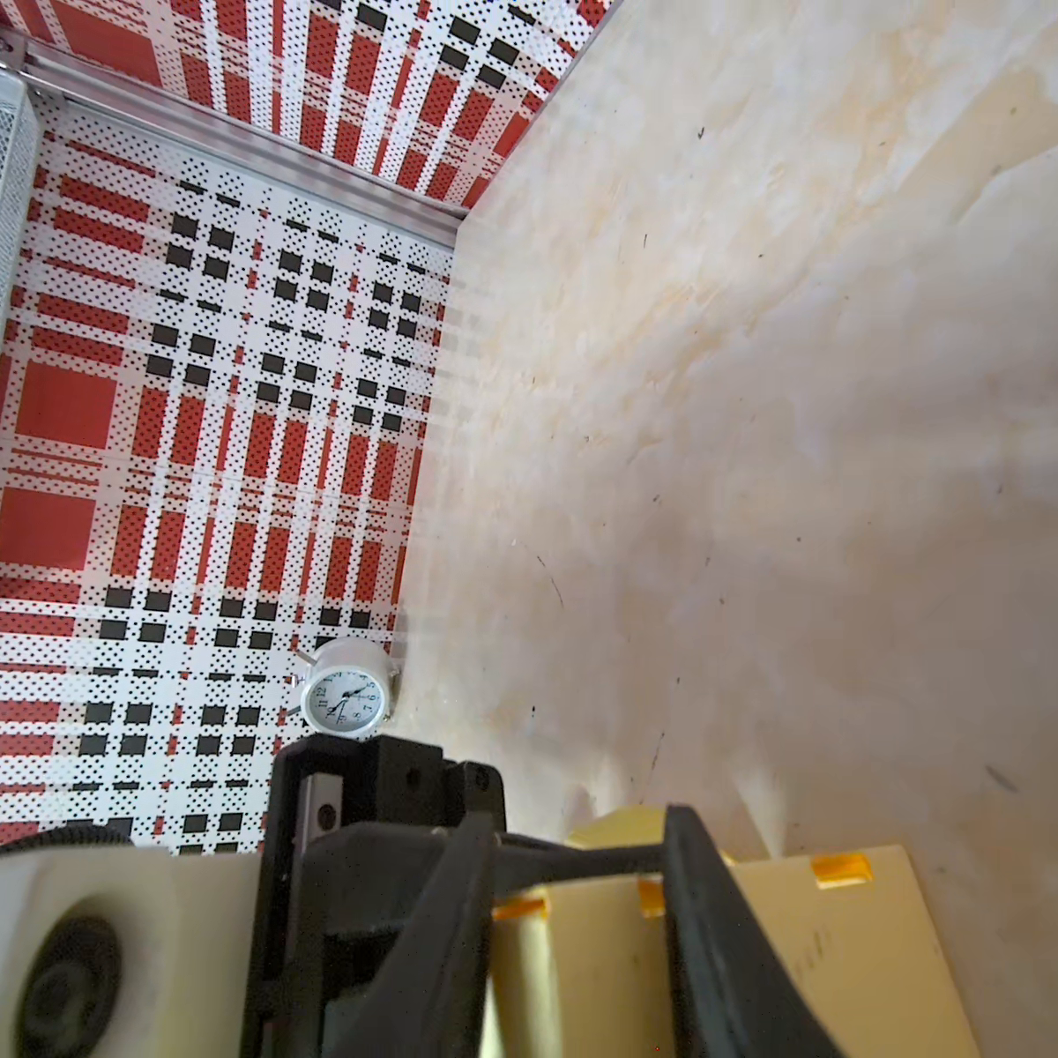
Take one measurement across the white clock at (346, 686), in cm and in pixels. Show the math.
Actual size ≈ 8.3 cm
Endpoints: (305, 680), (392, 694)
Apparent size = sqrt((392 - 305)^2 + (694 - 680)^2) = 88 px
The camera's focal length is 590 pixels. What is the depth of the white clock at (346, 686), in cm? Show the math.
Depth = focal length * actual size / apparent size = 590 * 8.3 / 88 = 55.6 cm
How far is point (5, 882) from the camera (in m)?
0.073
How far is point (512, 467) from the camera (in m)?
0.408
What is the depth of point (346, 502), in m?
0.706
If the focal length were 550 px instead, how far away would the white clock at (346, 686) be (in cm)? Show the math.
Depth = focal length * actual size / apparent size = 550 * 8.3 / 88 = 51.9 cm
